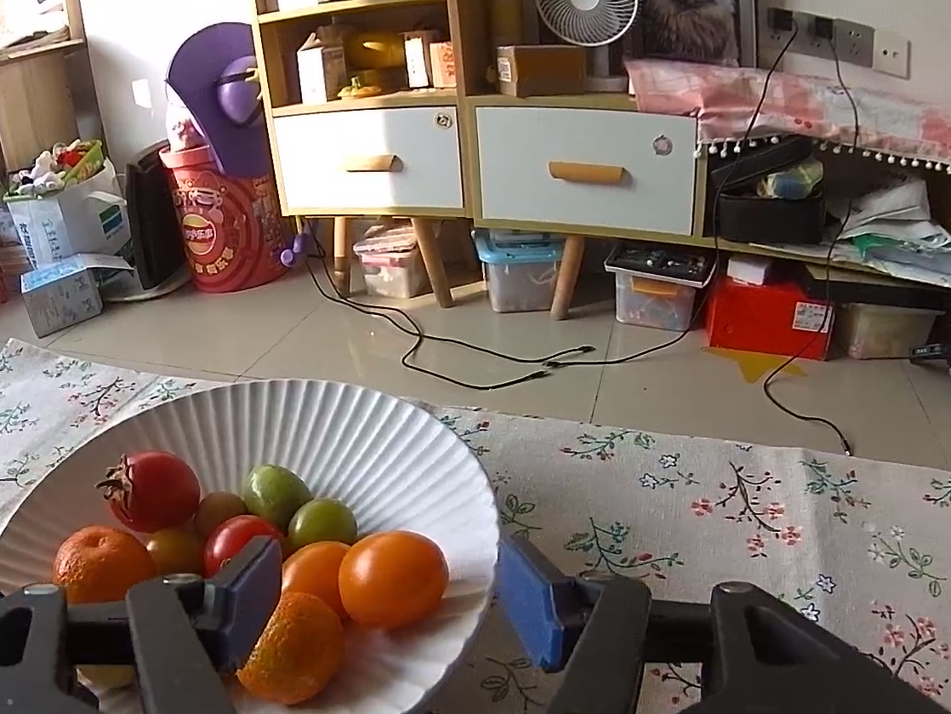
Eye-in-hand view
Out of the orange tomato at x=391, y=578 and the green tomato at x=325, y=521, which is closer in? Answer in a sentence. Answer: It looks like the orange tomato is nearer.
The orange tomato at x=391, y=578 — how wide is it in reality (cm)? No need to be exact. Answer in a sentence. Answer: I'd estimate 3 cm.
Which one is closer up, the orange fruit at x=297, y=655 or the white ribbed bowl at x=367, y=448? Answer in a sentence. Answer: The orange fruit is nearer.
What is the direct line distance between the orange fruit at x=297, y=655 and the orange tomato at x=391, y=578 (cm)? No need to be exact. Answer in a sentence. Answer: It comes to 4 cm.
